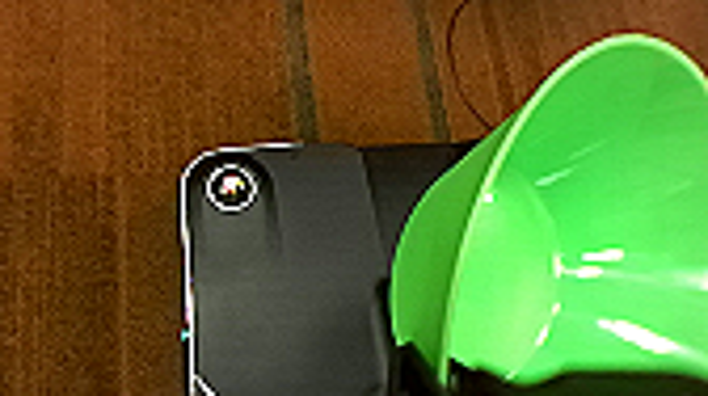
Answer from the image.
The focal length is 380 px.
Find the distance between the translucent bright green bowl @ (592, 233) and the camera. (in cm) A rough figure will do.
About 18 centimeters
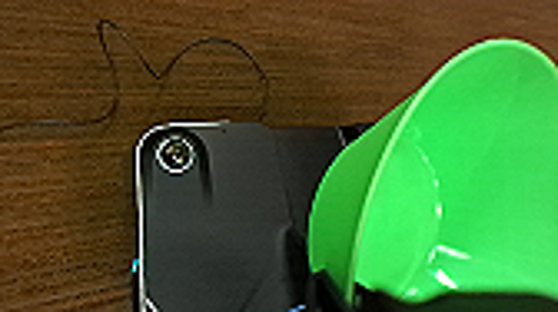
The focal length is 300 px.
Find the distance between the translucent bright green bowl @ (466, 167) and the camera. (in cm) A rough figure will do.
About 18 centimeters
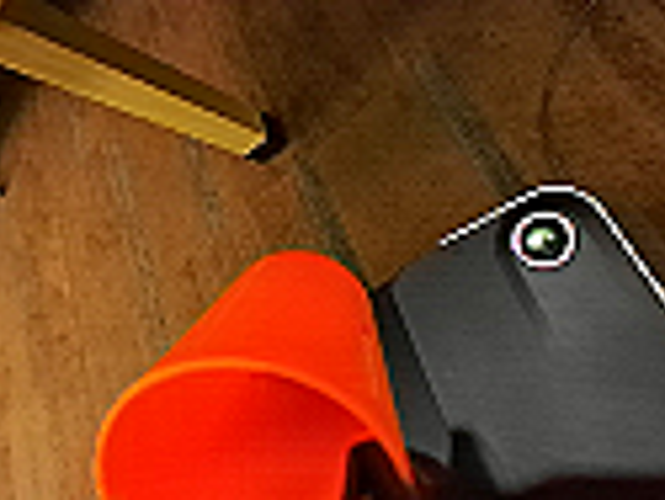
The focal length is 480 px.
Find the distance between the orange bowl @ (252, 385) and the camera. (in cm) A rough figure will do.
About 16 centimeters
